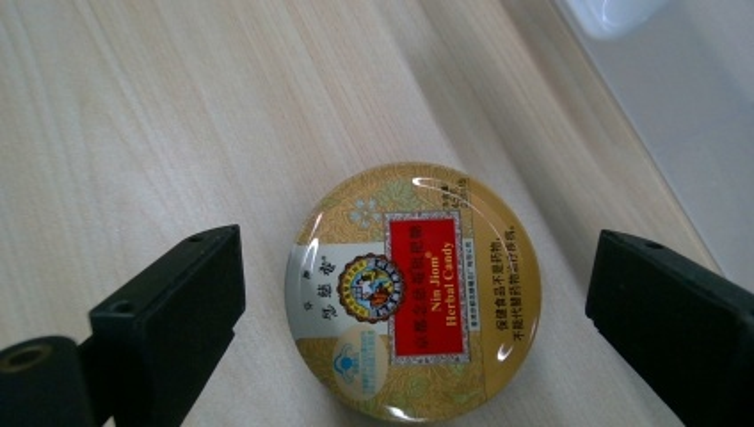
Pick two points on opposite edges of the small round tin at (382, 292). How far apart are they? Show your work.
Actual size ≈ 6.8 cm
Endpoints: (287, 292), (539, 292)
Size in pixels = 539 - 287 = 252 px
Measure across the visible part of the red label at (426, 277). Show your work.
Actual size ≈ 3.7 cm
Endpoints: (424, 218), (429, 355)
Size in pixels = √((429 - 424)² + (355 - 218)²) = 137 px
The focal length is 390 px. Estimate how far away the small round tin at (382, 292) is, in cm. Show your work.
Depth = focal length · actual size / size in pixels = 390 · 6.8 / 252 = 10.5 cm
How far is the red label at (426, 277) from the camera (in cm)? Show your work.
Depth = focal length · actual size / size in pixels = 390 · 3.7 / 137 = 10.5 cm
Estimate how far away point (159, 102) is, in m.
0.134
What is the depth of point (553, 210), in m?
0.132
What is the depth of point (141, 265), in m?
0.126
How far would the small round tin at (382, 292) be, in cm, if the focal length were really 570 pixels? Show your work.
Depth = focal length · actual size / size in pixels = 570 · 6.8 / 252 = 15.4 cm
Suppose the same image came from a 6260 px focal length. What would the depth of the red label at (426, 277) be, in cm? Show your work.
Depth = focal length · actual size / size in pixels = 6260 · 3.7 / 137 = 169.1 cm
